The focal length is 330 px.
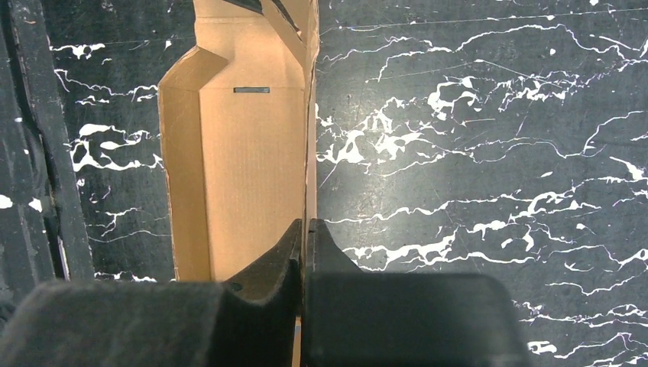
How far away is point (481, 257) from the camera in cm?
30.0

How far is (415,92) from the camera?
276 mm

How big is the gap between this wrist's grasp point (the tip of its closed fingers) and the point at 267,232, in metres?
0.127

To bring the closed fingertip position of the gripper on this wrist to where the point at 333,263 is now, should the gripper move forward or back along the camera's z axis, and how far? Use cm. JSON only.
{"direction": "back", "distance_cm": 5.9}

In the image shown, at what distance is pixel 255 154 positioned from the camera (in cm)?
26.3

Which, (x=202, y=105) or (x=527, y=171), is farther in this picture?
(x=527, y=171)

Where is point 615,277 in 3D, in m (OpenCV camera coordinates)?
(0.271, 0.085, 0.305)

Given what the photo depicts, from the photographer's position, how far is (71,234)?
0.298 m

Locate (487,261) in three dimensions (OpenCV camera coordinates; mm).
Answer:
(149, 69, 301)

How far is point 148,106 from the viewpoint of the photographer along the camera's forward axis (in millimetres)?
277

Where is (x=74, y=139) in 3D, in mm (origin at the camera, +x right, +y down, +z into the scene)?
(-215, -41, 281)

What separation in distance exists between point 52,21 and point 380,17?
0.873 ft

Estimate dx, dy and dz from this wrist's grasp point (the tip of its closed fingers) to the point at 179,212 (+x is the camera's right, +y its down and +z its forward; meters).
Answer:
(-0.100, 0.001, 0.097)

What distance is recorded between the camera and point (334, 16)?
266 mm

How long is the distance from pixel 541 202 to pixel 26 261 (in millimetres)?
470

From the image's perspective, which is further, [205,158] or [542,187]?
[542,187]

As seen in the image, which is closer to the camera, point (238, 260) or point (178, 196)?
point (178, 196)

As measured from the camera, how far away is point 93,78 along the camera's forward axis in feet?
0.895

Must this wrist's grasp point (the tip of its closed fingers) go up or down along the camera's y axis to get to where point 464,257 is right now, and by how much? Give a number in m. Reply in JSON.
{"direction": "down", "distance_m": 0.046}

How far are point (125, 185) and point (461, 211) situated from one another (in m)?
0.297

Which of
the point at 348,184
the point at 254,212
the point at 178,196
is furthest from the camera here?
the point at 348,184

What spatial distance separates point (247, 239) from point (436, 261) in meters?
0.169

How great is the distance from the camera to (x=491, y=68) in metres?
0.274

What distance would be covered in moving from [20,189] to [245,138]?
213 mm

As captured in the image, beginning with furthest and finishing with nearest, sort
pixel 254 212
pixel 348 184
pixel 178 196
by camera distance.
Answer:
pixel 348 184 > pixel 254 212 > pixel 178 196

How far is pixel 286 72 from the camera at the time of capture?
10.17 inches

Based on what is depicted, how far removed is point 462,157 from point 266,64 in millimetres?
181
